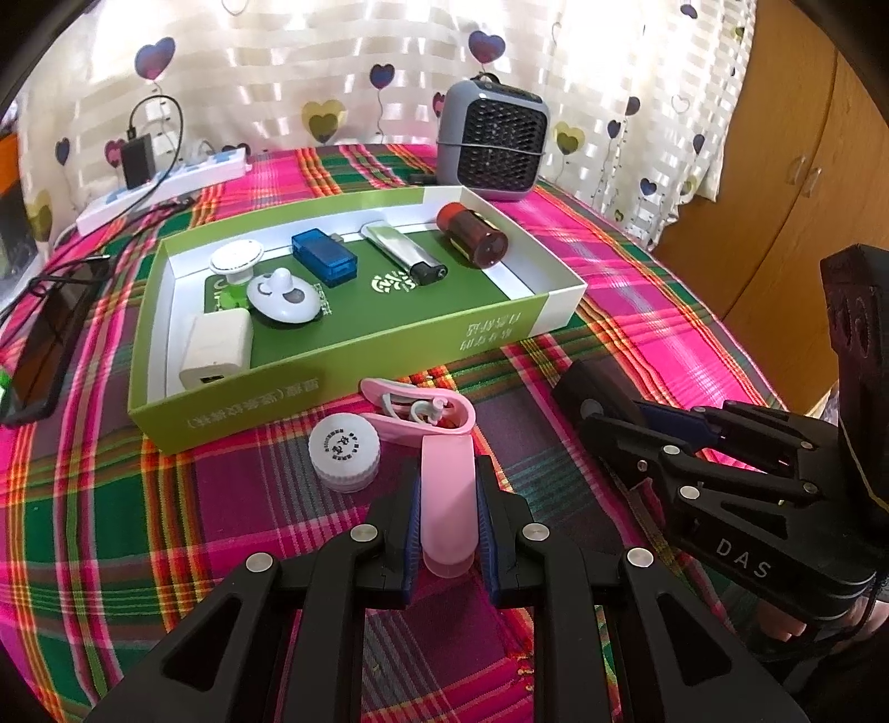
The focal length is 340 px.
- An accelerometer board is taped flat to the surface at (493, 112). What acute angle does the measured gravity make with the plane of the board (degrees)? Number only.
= 6
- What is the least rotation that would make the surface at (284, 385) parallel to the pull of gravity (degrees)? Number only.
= 0
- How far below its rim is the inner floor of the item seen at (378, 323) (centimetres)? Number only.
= 3.4
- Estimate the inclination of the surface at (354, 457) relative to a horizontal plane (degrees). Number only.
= 2
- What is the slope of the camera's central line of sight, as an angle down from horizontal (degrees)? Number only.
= 47
